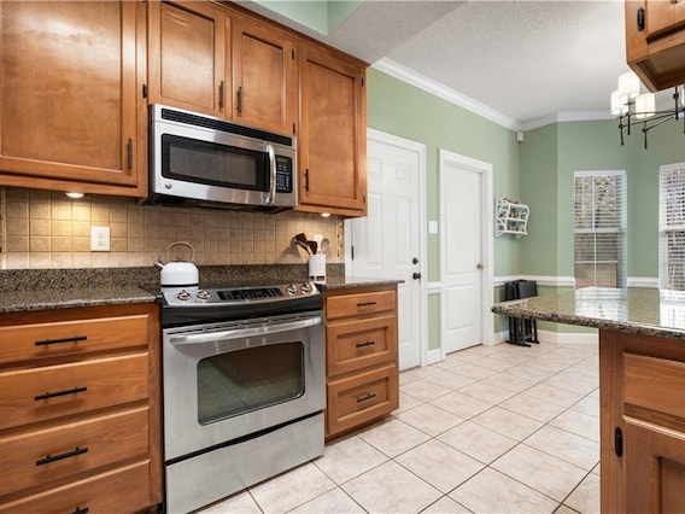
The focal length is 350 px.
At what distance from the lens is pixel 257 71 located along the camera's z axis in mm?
2002

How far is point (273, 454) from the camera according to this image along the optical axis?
1723 mm

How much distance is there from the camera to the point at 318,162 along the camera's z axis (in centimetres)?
227

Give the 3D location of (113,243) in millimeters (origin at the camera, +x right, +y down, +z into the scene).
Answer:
(-1204, -73, 1860)

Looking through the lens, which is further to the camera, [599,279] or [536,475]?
[599,279]

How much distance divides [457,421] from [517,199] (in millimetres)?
3432

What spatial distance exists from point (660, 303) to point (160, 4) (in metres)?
2.47

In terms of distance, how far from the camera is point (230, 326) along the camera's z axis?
5.13 ft

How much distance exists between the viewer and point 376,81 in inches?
121

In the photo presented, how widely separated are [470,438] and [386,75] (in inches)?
116

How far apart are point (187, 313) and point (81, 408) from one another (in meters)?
0.48

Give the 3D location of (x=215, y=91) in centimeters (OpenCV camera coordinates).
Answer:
(-68, -89, 187)

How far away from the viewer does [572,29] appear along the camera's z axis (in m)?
2.67

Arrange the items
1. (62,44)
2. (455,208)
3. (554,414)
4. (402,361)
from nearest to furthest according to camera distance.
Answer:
(62,44) < (554,414) < (402,361) < (455,208)

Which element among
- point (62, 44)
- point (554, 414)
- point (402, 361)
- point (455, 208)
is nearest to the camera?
point (62, 44)

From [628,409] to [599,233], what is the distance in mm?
4189

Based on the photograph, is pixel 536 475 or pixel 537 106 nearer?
pixel 536 475

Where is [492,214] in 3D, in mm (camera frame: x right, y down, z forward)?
(1819, -518, 4192)

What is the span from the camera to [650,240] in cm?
401

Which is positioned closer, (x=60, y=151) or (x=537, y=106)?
(x=60, y=151)

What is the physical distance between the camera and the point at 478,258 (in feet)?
13.6

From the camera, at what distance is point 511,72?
11.0 ft

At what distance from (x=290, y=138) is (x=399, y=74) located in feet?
5.75
